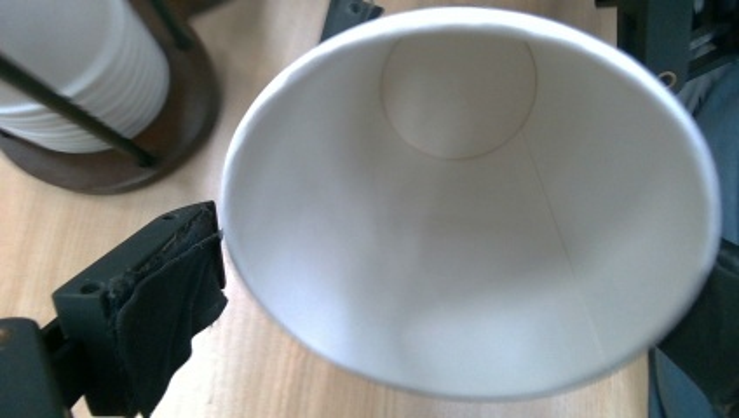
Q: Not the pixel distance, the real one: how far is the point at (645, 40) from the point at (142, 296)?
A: 133 mm
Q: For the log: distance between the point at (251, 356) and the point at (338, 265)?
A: 117 mm
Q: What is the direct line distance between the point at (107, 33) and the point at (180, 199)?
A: 80 mm
